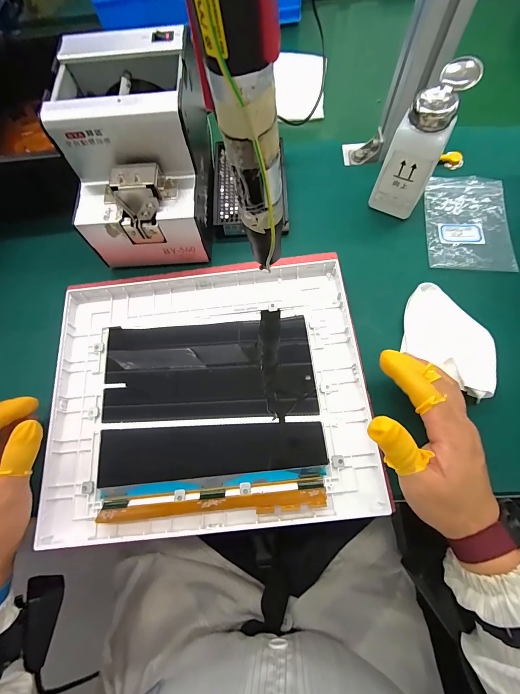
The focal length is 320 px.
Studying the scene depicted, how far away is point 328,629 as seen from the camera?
1.305 ft

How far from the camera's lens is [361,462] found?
29.9 centimetres

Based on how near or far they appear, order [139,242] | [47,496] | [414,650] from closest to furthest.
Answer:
[47,496] → [139,242] → [414,650]

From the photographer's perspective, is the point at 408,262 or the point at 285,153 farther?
the point at 285,153

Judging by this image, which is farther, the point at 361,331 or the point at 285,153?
the point at 285,153

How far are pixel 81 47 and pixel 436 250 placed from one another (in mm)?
427

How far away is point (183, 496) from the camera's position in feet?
0.972

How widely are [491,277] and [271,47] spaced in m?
0.345

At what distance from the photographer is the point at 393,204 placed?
37.9 centimetres

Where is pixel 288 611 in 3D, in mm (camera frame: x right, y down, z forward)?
(35, 331, 408)

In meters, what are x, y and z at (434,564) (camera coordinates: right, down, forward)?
(0.152, 0.189, 0.282)

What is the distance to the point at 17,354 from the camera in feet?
2.903

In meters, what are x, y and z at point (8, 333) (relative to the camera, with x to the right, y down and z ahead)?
(-0.655, -0.034, 0.848)

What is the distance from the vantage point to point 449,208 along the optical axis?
1.306ft

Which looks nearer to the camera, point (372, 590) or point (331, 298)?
point (331, 298)

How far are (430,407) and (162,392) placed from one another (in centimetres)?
119.5

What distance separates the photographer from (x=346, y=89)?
27.61 inches

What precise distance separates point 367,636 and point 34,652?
35.1cm

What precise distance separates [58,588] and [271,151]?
16.30 inches

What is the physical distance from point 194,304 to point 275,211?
0.523 feet

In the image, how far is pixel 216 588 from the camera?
16.80 inches

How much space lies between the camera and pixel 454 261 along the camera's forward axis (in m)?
0.371

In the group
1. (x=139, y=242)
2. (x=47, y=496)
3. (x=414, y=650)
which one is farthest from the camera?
(x=414, y=650)
